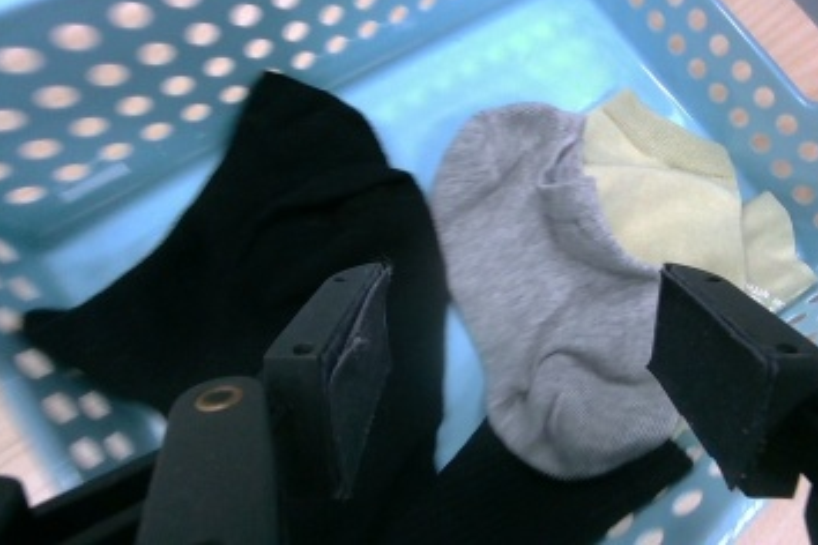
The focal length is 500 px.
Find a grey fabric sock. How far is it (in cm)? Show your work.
Location: (553, 292)
Edges: (503, 109), (610, 467)
Apparent size = √((610 − 503)² + (467 − 109)²) = 374 px
True size ≈ 13.9 cm
Distance from the camera = focal length × true size / apparent size = 500 × 13.9 / 374 = 18.6 cm
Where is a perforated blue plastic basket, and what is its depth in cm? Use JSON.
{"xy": [121, 68], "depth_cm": 15.0}
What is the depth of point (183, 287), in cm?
16.8
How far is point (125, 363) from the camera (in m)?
0.148
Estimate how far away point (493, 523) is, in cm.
16.4
